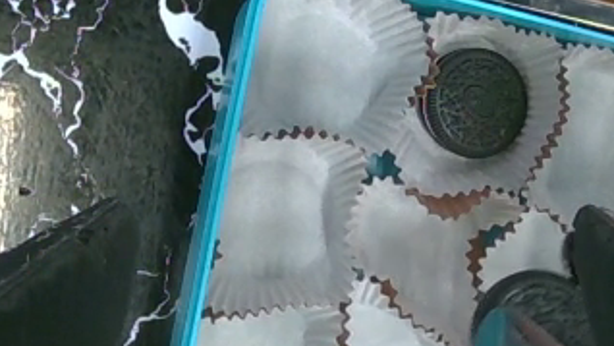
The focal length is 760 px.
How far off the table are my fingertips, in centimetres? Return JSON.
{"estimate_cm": 16.2}

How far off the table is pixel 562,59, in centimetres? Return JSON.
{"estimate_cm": 2.8}

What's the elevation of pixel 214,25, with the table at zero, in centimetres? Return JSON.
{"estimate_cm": 0.0}

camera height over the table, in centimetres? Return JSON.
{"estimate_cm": 30.6}

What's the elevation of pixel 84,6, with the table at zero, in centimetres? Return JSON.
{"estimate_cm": 0.0}

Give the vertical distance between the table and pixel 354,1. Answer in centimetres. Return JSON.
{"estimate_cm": 1.6}

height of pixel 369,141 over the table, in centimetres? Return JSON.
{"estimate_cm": 2.5}

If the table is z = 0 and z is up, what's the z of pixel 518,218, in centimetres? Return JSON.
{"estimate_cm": 2.8}

